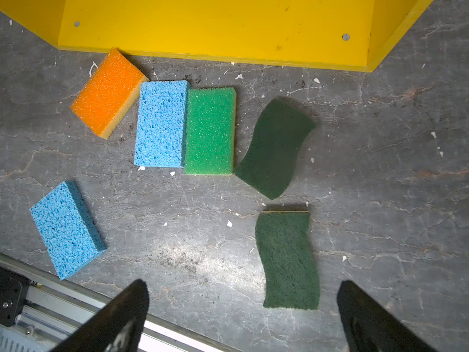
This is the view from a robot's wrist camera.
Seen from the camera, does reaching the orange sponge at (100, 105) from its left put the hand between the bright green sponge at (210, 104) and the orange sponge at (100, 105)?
no
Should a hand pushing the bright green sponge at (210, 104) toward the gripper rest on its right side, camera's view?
no
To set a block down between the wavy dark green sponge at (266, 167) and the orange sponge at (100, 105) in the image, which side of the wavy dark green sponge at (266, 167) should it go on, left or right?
left
